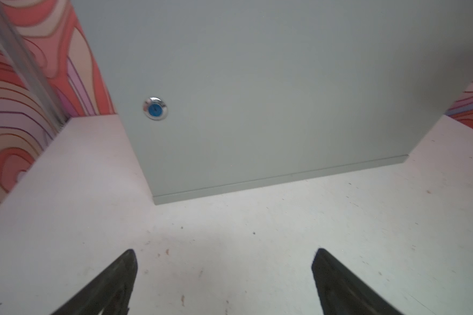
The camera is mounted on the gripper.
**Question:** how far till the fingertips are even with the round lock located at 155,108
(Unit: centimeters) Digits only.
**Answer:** 15.4

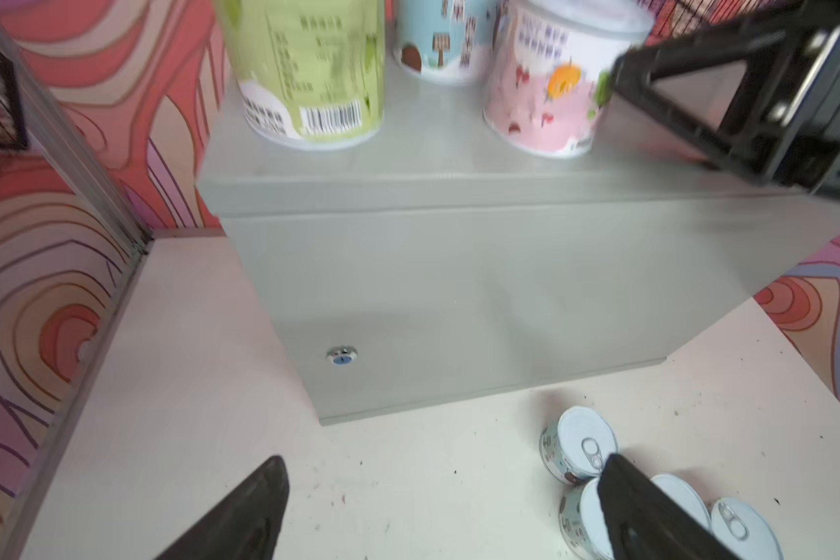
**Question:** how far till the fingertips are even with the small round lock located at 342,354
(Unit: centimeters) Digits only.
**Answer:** 17.8

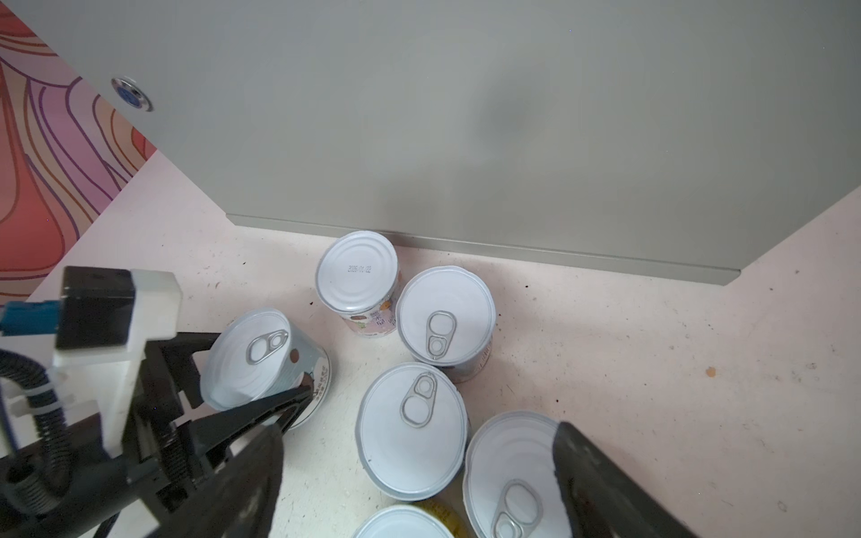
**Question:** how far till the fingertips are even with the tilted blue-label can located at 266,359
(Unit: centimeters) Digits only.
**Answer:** 10.9

